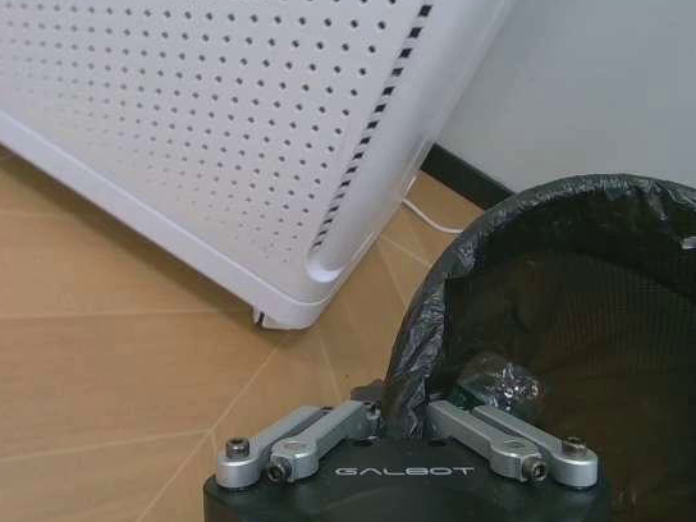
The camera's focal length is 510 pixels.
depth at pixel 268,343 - 567 mm
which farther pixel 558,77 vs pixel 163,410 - pixel 558,77
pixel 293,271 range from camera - 467 mm
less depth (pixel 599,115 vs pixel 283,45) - pixel 283,45
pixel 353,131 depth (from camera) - 369 mm
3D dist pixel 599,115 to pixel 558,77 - 88 mm
